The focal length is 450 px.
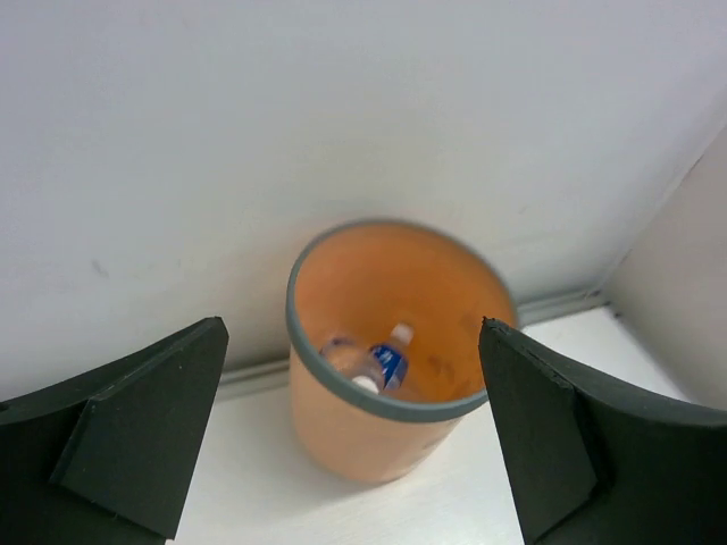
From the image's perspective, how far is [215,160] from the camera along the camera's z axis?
0.43m

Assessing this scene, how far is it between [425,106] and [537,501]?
0.43m

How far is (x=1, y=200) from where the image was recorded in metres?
0.38

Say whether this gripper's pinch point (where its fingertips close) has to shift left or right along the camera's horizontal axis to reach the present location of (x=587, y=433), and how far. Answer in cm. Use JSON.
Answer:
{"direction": "right", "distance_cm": 4.5}

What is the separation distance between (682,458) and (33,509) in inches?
3.58

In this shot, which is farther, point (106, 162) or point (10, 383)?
point (10, 383)

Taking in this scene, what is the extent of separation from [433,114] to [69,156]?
348 millimetres

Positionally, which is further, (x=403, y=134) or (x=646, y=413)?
(x=403, y=134)

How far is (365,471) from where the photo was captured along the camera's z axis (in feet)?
1.68

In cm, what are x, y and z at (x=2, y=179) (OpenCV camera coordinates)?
(-30.4, -7.8, 36.8)

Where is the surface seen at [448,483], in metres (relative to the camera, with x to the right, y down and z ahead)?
(0.105, 0.275, 0.578)

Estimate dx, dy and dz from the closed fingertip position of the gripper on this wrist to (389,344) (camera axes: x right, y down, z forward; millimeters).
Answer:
(37, 83, 481)

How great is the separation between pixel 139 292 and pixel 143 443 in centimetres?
45.7

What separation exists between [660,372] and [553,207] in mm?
372

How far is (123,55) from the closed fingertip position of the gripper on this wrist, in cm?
31.7

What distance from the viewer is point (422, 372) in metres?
0.64

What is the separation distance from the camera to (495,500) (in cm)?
57.5

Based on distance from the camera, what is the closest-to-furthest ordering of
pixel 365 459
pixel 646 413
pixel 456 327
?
pixel 646 413
pixel 365 459
pixel 456 327

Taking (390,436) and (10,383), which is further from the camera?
(10,383)

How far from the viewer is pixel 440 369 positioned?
60.9 centimetres

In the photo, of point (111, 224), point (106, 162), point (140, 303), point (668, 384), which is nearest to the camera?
point (106, 162)

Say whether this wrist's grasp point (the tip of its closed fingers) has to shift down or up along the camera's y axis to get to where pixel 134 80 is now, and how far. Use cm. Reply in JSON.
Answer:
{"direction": "up", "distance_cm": 17.2}

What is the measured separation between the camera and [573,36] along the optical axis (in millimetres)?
477

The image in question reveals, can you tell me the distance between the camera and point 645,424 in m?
0.06

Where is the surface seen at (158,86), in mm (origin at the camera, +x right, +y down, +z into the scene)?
(-171, -152, 360)

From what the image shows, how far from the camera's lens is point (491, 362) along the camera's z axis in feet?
0.44

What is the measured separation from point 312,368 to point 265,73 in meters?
0.26
